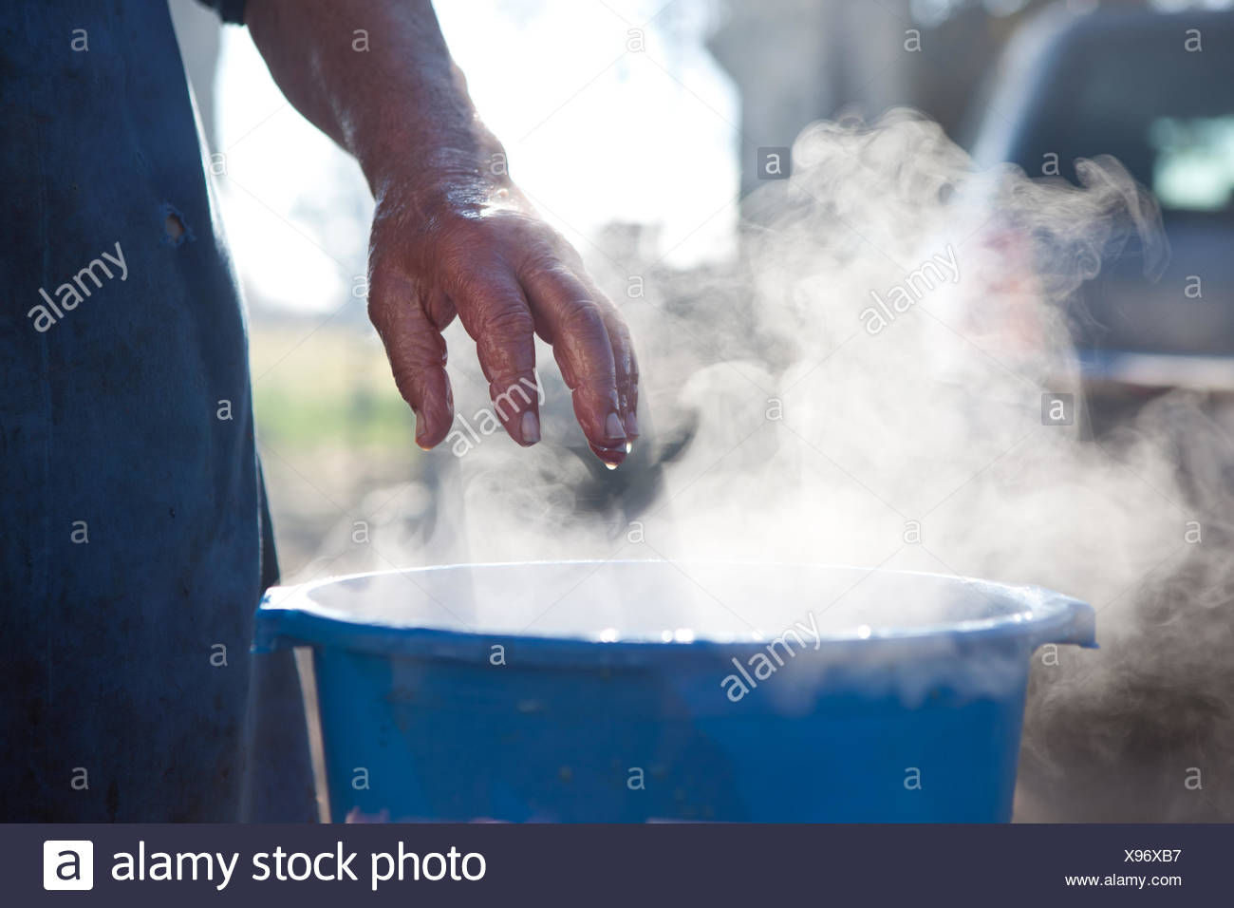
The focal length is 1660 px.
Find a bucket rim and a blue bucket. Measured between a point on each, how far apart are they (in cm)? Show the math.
Bucket rim: pixel (476, 645), depth: about 83.0 cm
Blue bucket: pixel (669, 690), depth: about 82.9 cm
Gap across the image: about 10.0 cm
Depth gap = 83.0 - 82.9 = 0.1 cm
Total distance = sqrt(gap across the image^2 + depth gap^2) = sqrt(10.0^2 + 0.1^2) = 10.0 cm
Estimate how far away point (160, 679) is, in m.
1.045
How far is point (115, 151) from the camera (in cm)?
102.7
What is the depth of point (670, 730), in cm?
83.9
